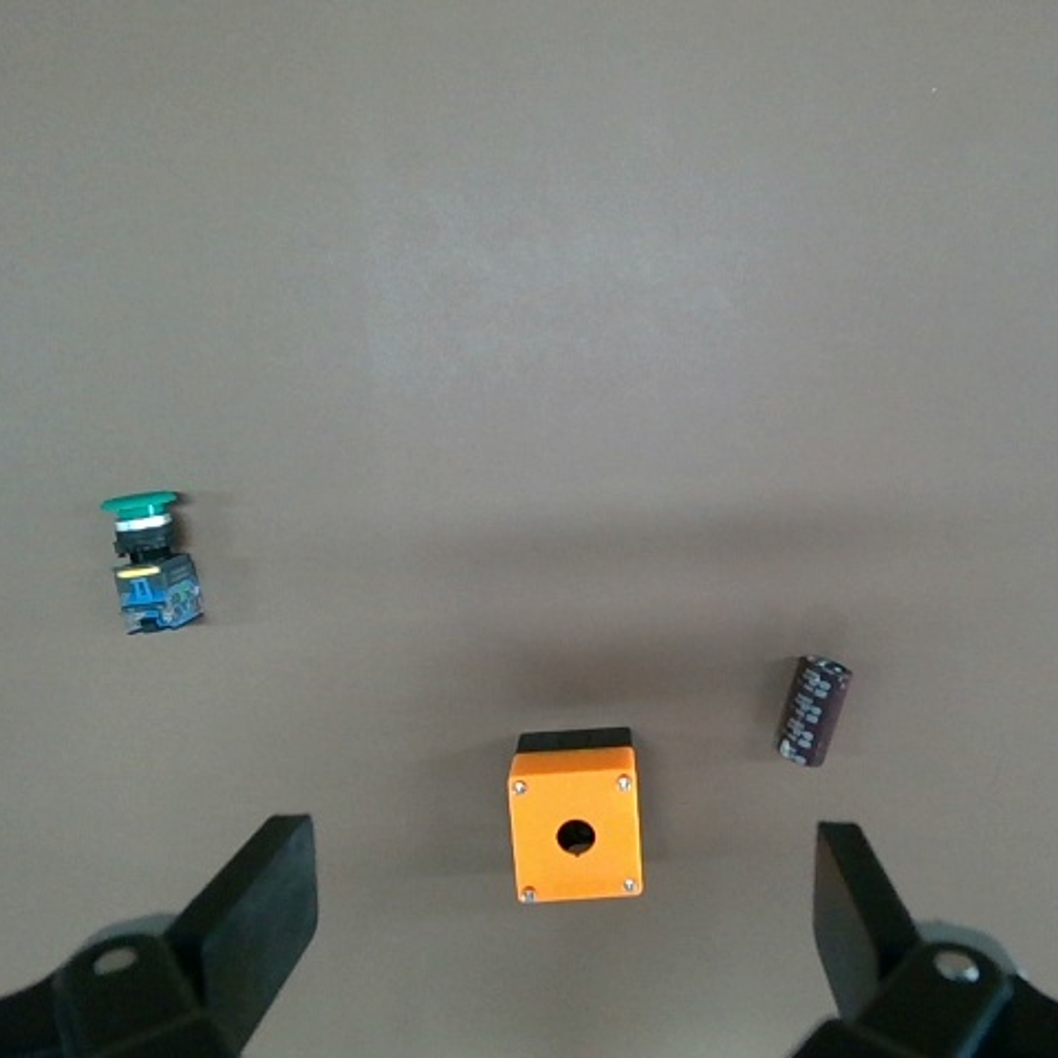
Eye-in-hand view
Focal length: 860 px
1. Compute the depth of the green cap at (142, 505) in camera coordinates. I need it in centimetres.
48.3 centimetres
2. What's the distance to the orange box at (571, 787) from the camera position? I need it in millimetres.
481 millimetres
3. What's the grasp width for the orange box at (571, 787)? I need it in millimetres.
72 millimetres
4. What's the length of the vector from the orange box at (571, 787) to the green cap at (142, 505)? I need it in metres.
0.293 metres
